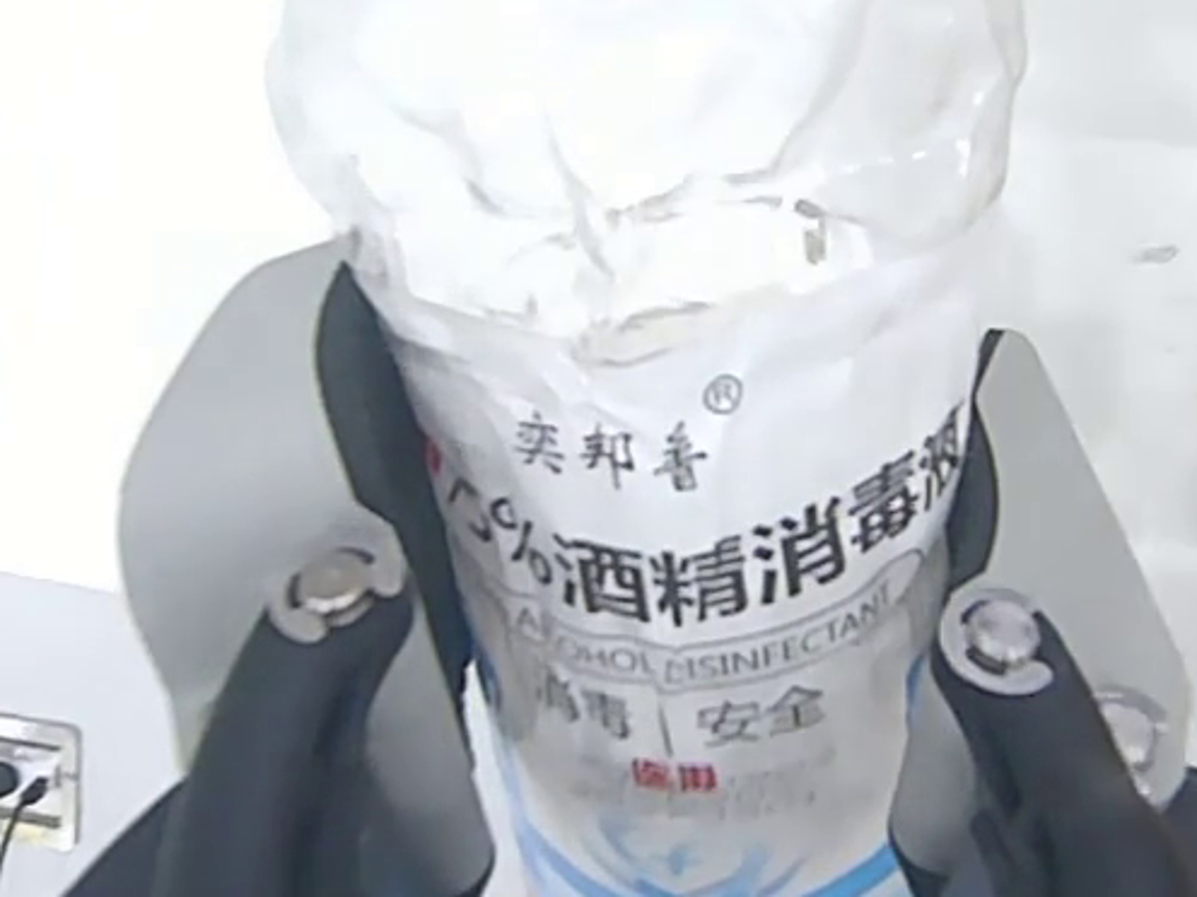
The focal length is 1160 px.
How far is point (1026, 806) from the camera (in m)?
0.08
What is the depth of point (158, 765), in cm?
102.8
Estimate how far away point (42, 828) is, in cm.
104.2
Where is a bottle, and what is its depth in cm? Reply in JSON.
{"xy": [650, 51], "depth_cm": 7.9}
